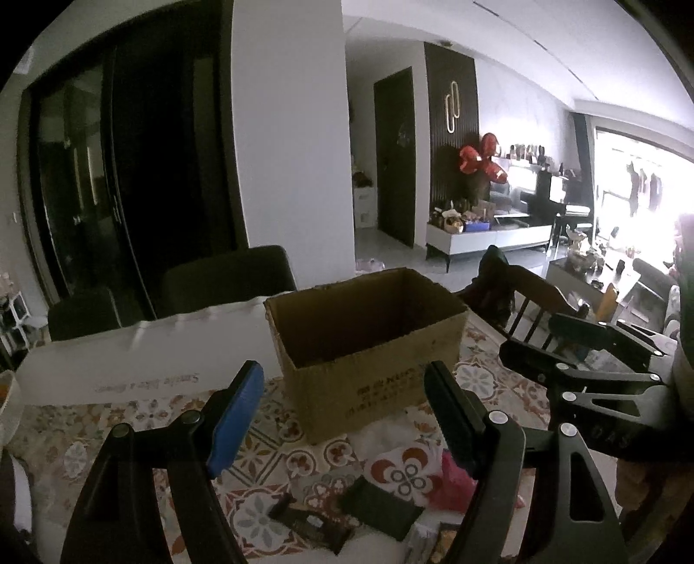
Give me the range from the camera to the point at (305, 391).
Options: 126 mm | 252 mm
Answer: 252 mm
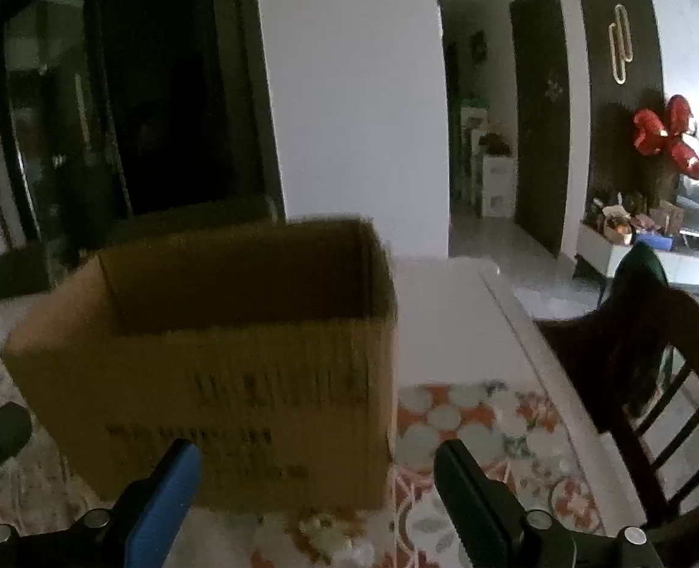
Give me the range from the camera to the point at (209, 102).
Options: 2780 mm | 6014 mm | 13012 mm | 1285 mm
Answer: 1285 mm
